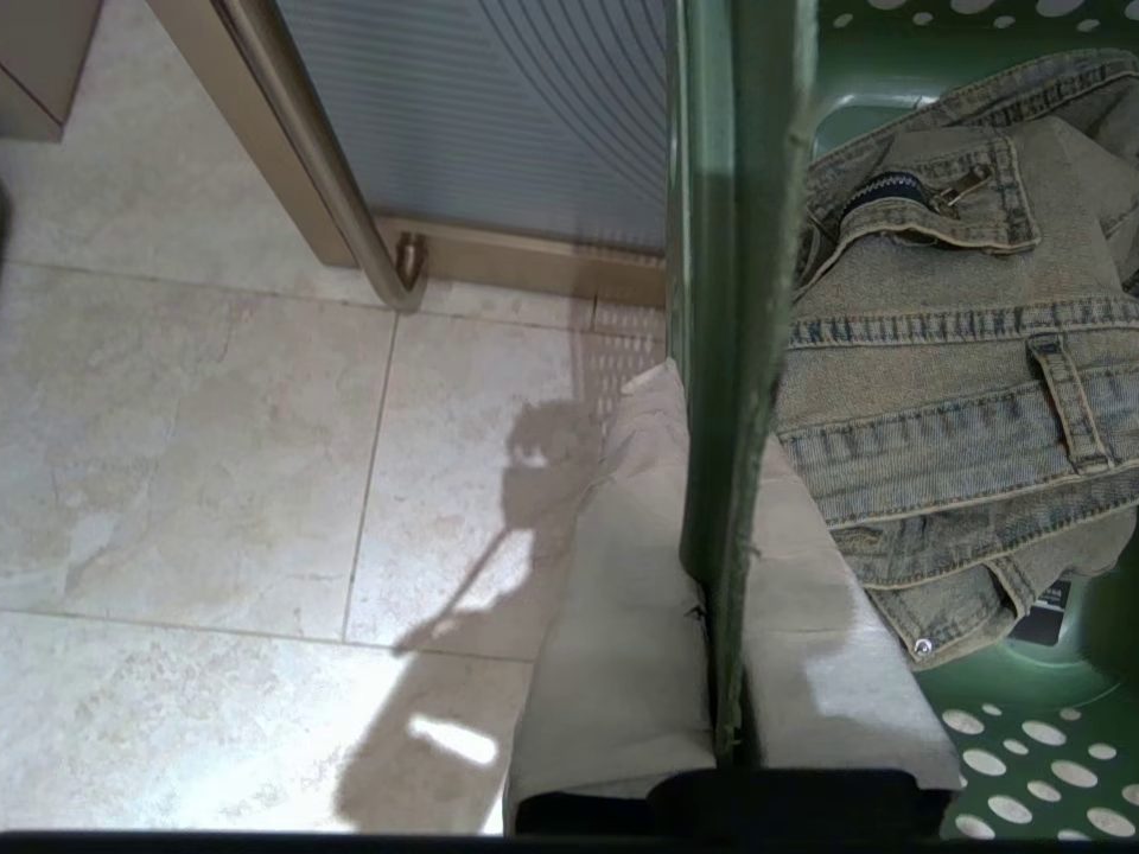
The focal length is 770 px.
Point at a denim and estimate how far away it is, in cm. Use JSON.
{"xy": [1010, 233], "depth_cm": 30.4}
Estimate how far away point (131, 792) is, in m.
0.72
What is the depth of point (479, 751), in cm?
74.7
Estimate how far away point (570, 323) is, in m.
0.83
